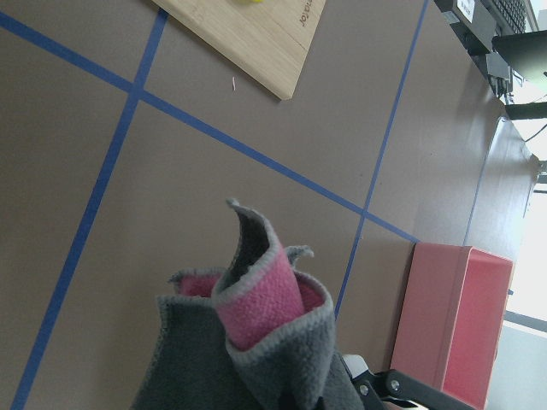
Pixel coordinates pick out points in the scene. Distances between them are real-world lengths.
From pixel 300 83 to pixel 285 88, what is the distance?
0.044 m

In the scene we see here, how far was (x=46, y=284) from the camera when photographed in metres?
0.331

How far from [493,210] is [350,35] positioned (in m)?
0.670

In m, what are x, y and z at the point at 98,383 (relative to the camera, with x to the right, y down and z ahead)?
(-0.164, 0.165, 0.370)

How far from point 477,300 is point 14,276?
853mm

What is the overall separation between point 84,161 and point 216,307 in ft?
0.828

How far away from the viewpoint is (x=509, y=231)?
3.585 feet

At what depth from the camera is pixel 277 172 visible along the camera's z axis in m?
0.491

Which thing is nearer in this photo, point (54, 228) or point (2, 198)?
point (2, 198)

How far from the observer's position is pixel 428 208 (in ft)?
2.496

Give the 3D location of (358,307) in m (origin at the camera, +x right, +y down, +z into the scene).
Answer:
(0.136, 0.162, 0.641)

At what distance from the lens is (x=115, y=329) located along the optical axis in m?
0.376

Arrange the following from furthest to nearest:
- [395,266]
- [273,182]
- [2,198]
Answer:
[395,266] → [273,182] → [2,198]

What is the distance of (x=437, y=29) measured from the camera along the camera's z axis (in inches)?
27.89

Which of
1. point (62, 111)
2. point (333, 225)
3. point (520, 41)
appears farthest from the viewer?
point (520, 41)

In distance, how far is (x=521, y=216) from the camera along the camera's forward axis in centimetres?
114.7

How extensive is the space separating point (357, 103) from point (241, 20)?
23.4 cm

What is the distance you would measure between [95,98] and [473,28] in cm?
86.4

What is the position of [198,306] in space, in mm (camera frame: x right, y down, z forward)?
(-35, 46, 185)

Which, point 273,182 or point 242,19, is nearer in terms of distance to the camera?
point 242,19

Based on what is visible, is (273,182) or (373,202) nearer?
(273,182)

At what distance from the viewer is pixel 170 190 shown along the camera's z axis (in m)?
0.398

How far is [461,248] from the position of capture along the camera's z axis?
671mm
